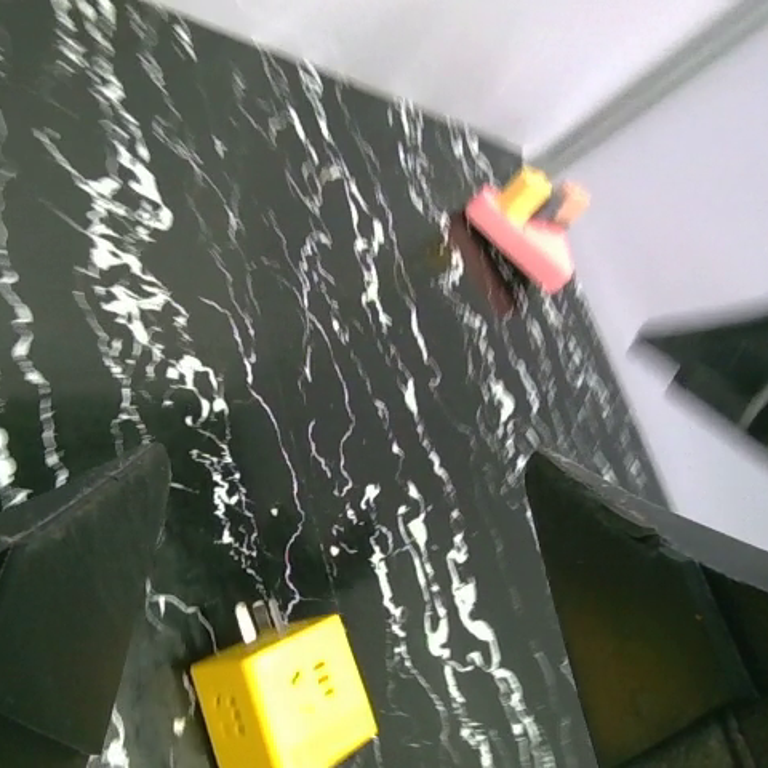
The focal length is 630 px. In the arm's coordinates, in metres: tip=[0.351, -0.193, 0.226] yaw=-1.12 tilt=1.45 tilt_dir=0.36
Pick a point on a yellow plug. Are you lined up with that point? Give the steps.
Yellow plug: at (284, 700)
Spot straight below the gripper: (66, 614)
Error right in the picture: about 0.085 m
Error up in the picture: about -0.035 m
Picture right, in the arm's axes = (cos(yaw), sin(yaw)) = (cos(-1.12), sin(-1.12)) = (0.436, -0.900)
Picture up, in the arm's axes = (-sin(yaw), cos(yaw)) = (0.900, 0.436)
Move = error right * picture right + error up * picture up = 0.085 * (0.436, -0.900) + (-0.035) * (0.900, 0.436) = (0.006, -0.092) m
New position = tip + move = (0.351, -0.193) + (0.006, -0.092) = (0.357, -0.285) m
Distance to move = sqrt(0.006^2 + (-0.092)^2) = 0.092 m
Lined up (within 0.02 m)? 0.092 >= 0.02, so no
